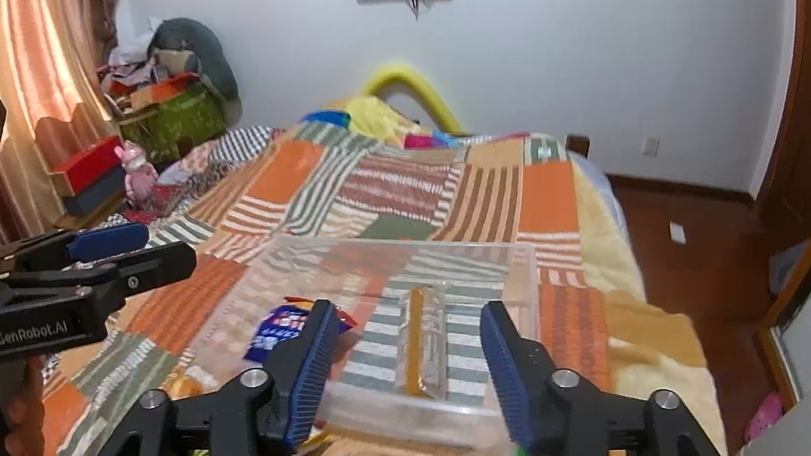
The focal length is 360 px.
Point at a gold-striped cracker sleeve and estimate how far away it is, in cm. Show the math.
Position in the image: (424, 341)
Endpoints: (399, 342), (447, 342)
Apparent span = 447 - 399 = 48 px
Physical span ~ 3.8 cm
Distance = focal length * physical span / apparent span = 360 * 3.8 / 48 = 28.5 cm
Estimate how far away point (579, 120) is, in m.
1.453
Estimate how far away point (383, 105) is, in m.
0.906
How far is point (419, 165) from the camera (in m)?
0.691
